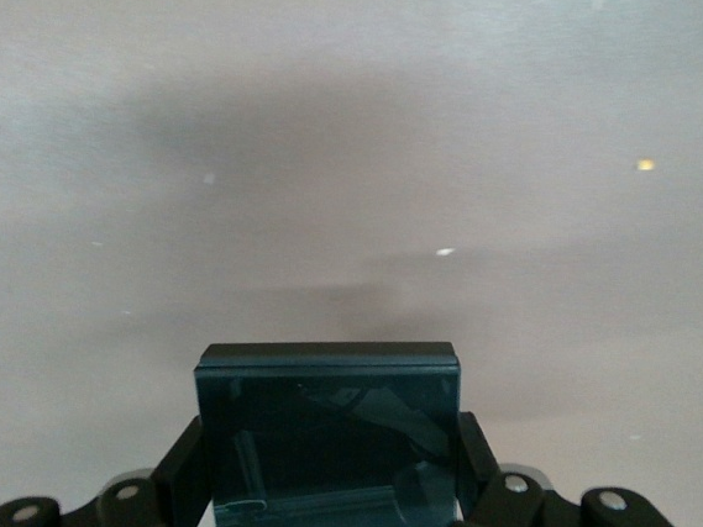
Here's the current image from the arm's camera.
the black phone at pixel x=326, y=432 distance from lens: 13 centimeters
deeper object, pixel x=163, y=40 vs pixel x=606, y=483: pixel x=606, y=483
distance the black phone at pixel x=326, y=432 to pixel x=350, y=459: 1 centimeter
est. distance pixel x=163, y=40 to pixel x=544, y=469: 25 centimeters
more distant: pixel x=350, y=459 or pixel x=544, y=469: pixel x=544, y=469
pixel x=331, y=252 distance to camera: 20 centimeters
